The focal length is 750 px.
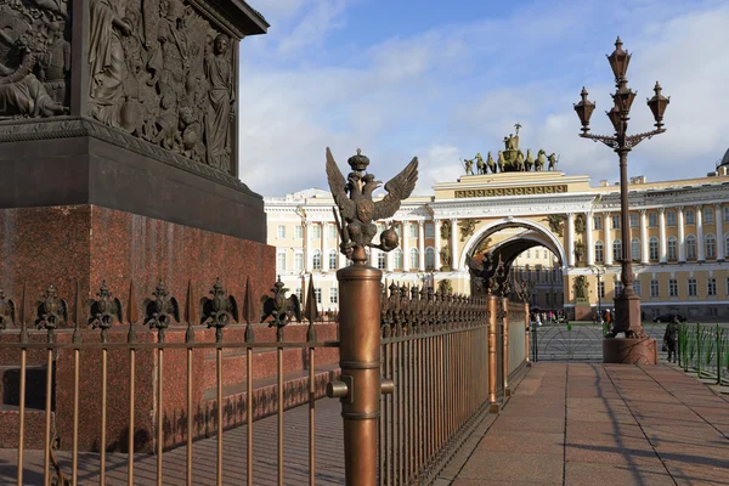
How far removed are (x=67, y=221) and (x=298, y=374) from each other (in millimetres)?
2521

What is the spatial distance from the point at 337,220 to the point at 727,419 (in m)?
5.30

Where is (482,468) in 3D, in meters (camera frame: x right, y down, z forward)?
(0.73, 1.38, 4.58)

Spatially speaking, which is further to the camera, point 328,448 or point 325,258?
point 325,258

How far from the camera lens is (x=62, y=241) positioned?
5328 millimetres

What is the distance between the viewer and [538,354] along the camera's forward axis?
20.9 metres

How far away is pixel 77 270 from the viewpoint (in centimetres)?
524

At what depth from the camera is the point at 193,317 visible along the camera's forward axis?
2721mm

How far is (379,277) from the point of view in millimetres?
2740

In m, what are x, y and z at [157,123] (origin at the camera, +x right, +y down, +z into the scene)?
(-1.96, -1.13, 7.06)

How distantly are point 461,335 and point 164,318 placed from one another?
277 centimetres

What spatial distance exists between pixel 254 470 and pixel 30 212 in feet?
9.06

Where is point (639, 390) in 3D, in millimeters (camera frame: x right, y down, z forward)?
(3442, 1846, 9344)

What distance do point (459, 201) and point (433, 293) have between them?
5954cm

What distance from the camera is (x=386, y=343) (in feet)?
10.0

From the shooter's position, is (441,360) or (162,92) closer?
(441,360)

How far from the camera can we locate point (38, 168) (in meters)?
5.79

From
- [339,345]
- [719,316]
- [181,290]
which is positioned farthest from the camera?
[719,316]

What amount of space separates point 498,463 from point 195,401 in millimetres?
1937

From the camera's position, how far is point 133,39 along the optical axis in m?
6.69

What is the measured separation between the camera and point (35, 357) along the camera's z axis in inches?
187

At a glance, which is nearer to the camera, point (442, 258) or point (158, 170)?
point (158, 170)

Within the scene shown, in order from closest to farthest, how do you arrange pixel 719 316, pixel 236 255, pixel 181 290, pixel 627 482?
1. pixel 627 482
2. pixel 181 290
3. pixel 236 255
4. pixel 719 316
